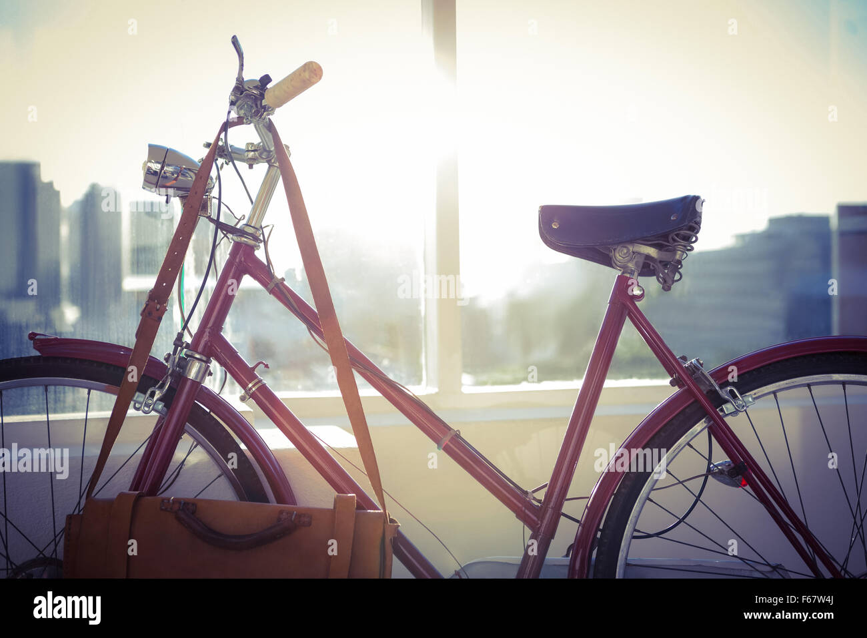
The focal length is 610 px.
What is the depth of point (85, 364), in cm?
72.9
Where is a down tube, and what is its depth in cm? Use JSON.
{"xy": [311, 447], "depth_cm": 72.9}
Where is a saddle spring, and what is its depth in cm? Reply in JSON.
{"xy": [679, 251], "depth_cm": 73.1}
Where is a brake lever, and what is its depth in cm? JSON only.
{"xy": [240, 72], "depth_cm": 67.3}
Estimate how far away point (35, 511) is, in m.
0.850
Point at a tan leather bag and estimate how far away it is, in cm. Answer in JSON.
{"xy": [225, 539], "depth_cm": 65.7}
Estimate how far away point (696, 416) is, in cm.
73.8
